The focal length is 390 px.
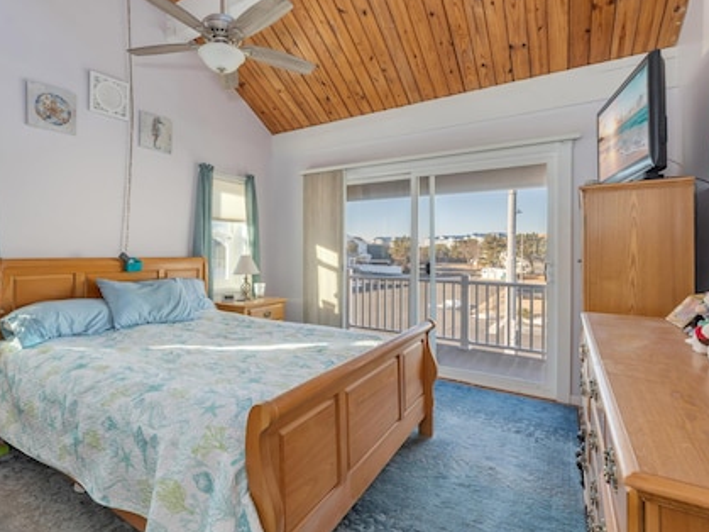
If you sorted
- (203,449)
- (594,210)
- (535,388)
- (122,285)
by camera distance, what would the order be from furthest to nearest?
(535,388)
(122,285)
(594,210)
(203,449)

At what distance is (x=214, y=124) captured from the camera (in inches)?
163

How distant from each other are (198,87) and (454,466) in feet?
13.4

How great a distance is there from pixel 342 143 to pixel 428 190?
1.19m

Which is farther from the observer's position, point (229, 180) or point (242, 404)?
point (229, 180)

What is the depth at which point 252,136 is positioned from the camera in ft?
15.4

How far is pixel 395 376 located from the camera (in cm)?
235

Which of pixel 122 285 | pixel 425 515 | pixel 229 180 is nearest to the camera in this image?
pixel 425 515

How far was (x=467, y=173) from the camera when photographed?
405cm

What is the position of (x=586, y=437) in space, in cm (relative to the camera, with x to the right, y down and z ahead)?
(95, 71, 175)

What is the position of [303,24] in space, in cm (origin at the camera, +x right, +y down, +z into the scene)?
(-49, -222, 349)

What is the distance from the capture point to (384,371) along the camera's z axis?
87.0 inches

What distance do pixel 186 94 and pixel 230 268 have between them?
6.34 feet

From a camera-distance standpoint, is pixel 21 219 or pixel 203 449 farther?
pixel 21 219

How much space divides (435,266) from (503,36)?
84.5 inches

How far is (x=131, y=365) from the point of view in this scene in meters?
1.87

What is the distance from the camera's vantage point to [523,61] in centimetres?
345

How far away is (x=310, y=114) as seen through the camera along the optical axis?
454 cm

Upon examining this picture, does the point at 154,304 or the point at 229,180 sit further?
the point at 229,180

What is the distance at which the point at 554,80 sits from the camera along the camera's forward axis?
351 centimetres

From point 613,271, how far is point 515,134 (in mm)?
1807

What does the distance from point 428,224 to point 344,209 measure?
0.97m

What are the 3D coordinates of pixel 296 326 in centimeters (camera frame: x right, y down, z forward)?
(-45, 44, 293)
